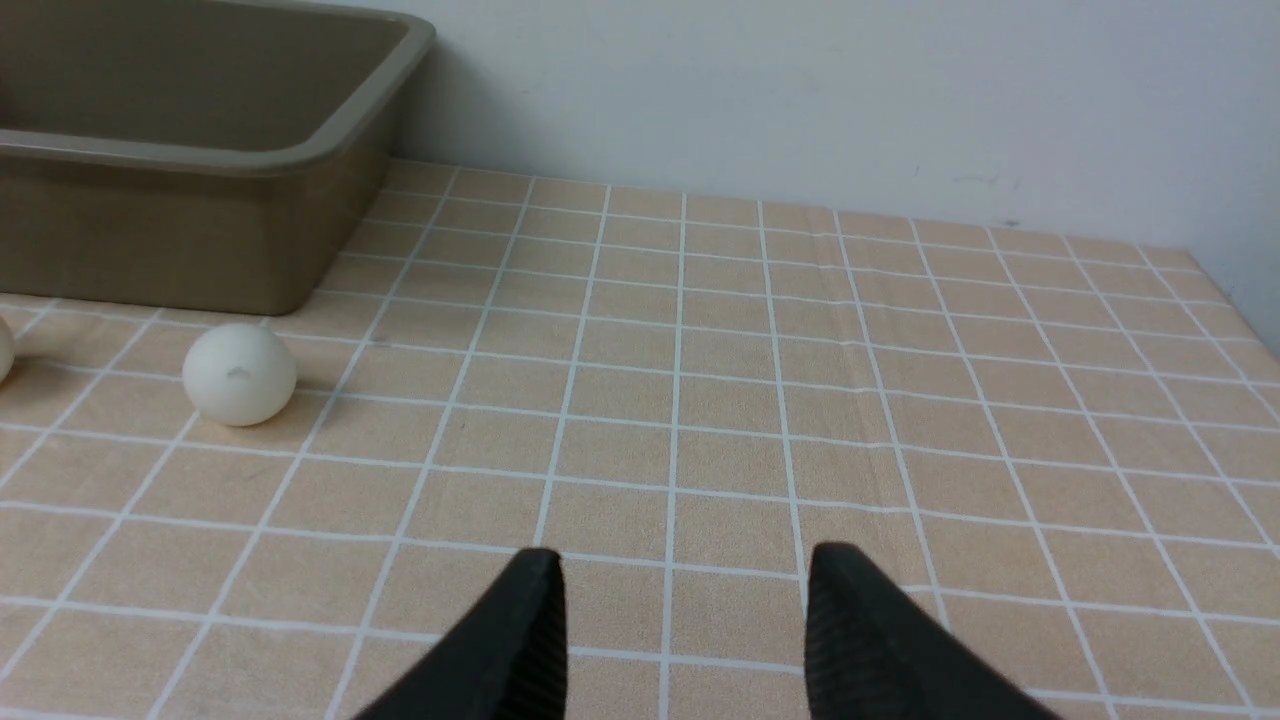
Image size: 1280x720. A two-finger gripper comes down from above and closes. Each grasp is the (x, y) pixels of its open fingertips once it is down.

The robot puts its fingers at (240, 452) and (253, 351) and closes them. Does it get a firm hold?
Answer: No

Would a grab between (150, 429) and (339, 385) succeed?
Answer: Yes

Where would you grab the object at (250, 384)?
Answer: [[134, 413], [354, 391]]

